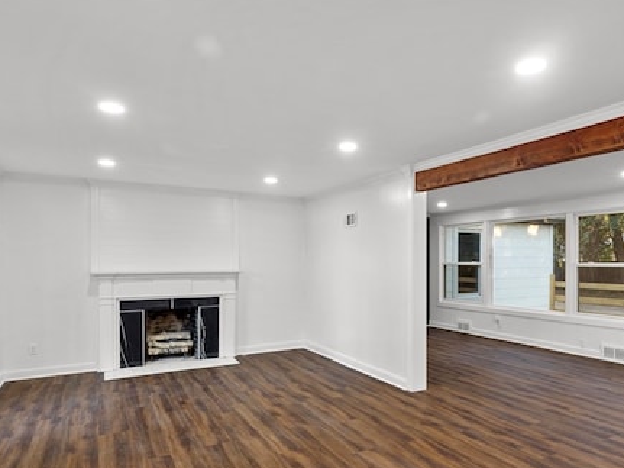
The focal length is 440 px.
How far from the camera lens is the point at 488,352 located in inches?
250

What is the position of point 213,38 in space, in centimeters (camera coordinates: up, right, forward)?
(89, -44, 211)

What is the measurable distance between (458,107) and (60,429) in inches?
158

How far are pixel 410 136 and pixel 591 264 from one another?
442cm

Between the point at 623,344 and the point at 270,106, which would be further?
the point at 623,344

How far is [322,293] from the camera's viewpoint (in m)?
6.52

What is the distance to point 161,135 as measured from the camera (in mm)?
3751

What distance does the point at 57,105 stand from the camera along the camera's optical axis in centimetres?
308

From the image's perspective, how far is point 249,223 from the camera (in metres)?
6.69

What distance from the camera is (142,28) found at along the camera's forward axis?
2.03 meters

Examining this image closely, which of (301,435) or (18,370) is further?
(18,370)

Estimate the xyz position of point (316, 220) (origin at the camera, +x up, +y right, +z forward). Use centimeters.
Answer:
(19, 8, 672)

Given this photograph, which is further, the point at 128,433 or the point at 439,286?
the point at 439,286

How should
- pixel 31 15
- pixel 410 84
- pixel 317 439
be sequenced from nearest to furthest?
1. pixel 31 15
2. pixel 410 84
3. pixel 317 439

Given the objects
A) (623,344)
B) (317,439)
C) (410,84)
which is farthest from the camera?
(623,344)

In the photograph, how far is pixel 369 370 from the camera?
5.28m

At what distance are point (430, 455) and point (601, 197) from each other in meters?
4.92

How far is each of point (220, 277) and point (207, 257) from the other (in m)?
0.36

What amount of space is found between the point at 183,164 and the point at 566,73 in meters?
3.70

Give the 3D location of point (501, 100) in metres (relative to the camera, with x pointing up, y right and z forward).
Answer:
(0.84, 1.20, 2.74)

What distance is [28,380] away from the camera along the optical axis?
5.32 metres

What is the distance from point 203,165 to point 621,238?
5729 mm

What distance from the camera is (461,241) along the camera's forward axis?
337 inches
